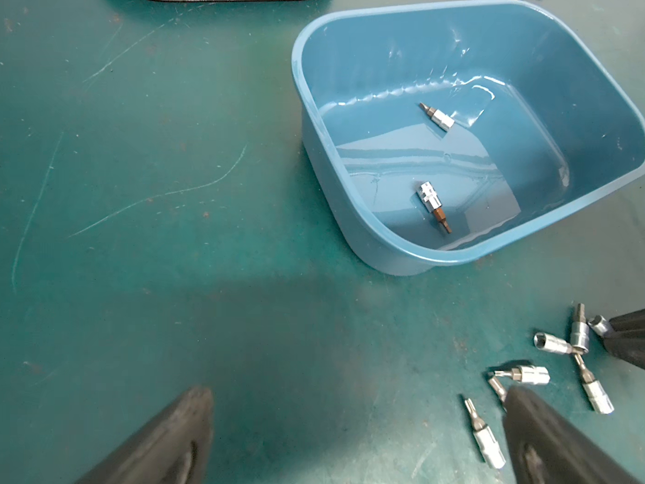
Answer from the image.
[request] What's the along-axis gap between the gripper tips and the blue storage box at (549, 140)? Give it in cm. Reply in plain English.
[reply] Along the tool axis, the blue storage box at (549, 140) sits beyond the tool tip by 22.2 centimetres.
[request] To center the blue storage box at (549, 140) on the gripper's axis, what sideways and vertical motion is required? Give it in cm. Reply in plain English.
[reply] In gripper coordinates, pointing the fingers straight at the blue storage box at (549, 140) calls for a shift of 17.2 centimetres to the right and 3.2 centimetres up.
